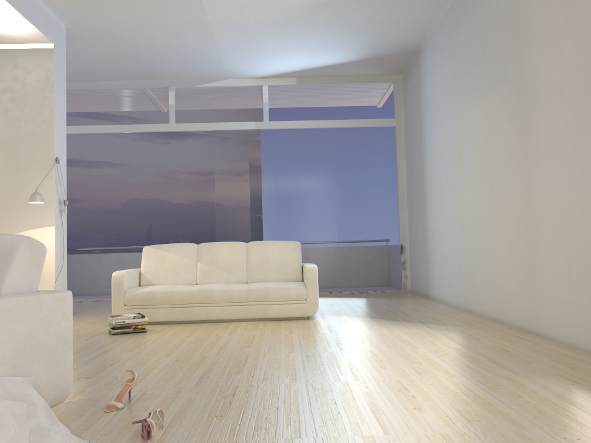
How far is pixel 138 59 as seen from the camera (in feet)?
26.4

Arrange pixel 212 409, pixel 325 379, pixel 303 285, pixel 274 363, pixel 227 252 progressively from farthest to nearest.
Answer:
pixel 227 252 > pixel 303 285 > pixel 274 363 > pixel 325 379 > pixel 212 409

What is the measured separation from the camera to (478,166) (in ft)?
18.6

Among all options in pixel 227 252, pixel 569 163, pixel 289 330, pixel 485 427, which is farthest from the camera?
pixel 227 252

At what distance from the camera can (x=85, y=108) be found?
10306 millimetres

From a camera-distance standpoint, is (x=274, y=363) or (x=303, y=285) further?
(x=303, y=285)

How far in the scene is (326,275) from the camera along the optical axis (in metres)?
8.97

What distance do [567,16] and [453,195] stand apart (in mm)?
2938

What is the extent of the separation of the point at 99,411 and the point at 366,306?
4.66 meters

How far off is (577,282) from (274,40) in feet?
16.9

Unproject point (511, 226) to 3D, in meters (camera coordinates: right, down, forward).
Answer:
(1.92, 0.05, 4.89)

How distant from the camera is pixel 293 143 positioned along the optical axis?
9080 mm

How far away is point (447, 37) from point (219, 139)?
4039mm

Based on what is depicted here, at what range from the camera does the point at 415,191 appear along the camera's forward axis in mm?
8423

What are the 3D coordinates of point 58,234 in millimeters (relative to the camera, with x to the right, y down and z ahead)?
(-2762, 149, 6455)

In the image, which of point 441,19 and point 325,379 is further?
point 441,19

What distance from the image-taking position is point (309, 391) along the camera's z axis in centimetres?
286

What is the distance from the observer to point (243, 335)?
486cm

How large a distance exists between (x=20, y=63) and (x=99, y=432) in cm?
549

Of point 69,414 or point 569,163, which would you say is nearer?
point 69,414

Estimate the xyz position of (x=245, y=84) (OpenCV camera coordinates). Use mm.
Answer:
(-819, -2258, 9079)

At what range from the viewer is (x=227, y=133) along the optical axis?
9.07 metres

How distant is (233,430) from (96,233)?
11708mm
